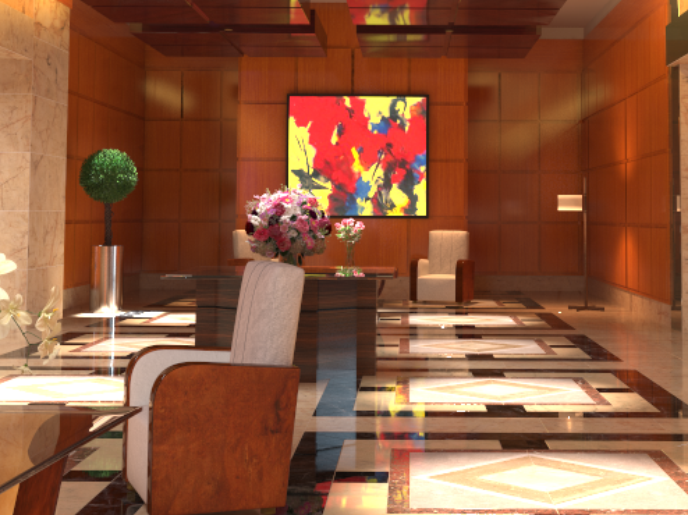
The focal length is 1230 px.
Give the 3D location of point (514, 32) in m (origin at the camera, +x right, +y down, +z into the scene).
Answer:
(1.98, -2.61, 14.12)

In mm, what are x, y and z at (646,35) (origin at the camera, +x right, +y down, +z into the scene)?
(3474, -2537, 13831)

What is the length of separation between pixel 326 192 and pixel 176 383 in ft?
41.3

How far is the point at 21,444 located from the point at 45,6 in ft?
33.2

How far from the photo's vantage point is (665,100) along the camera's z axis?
1292 centimetres

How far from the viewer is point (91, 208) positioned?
16.5m

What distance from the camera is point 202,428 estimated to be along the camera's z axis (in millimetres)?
4781

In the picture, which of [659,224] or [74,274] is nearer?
[659,224]

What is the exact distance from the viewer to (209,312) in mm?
9159

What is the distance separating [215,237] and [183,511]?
15.0m

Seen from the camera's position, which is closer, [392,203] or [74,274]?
[74,274]

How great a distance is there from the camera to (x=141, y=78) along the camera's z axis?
19278 mm

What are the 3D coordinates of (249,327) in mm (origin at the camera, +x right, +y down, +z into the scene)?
(-378, 280, 5083)

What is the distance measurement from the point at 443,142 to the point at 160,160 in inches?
194

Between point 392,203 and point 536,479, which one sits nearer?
point 536,479

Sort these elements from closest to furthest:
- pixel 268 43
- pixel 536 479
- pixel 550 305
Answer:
pixel 536 479 < pixel 268 43 < pixel 550 305

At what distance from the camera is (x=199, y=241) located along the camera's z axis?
19.6 metres

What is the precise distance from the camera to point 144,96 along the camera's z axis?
19.5 m

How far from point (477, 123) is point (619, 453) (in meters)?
13.6

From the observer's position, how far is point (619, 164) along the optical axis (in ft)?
51.9

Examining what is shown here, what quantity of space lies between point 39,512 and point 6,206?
9.29 meters

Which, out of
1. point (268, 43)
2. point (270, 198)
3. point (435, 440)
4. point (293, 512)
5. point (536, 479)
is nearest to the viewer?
point (293, 512)

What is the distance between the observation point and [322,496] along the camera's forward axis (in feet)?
17.2
